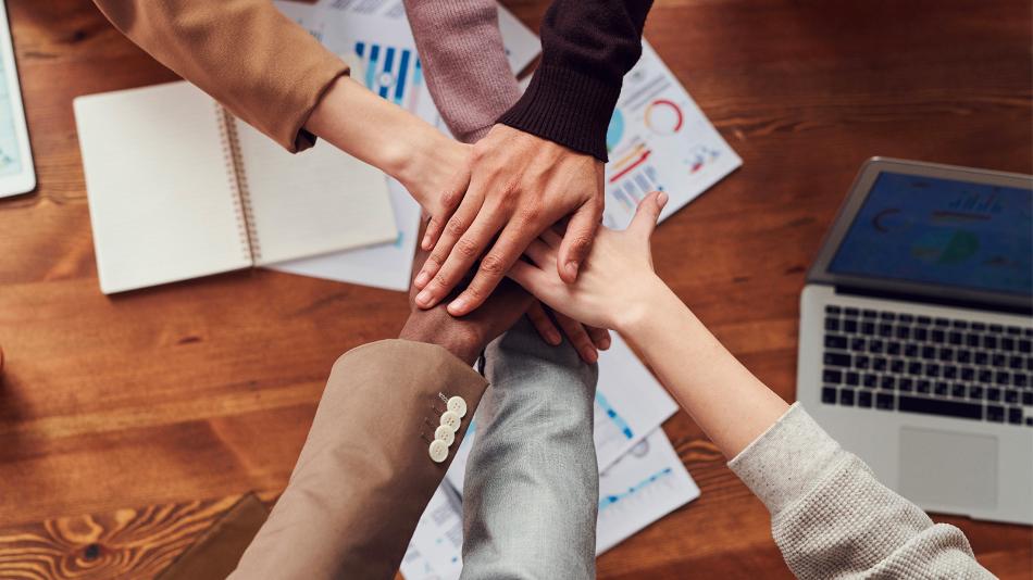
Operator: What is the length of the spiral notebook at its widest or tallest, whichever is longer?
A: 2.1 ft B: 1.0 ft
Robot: B
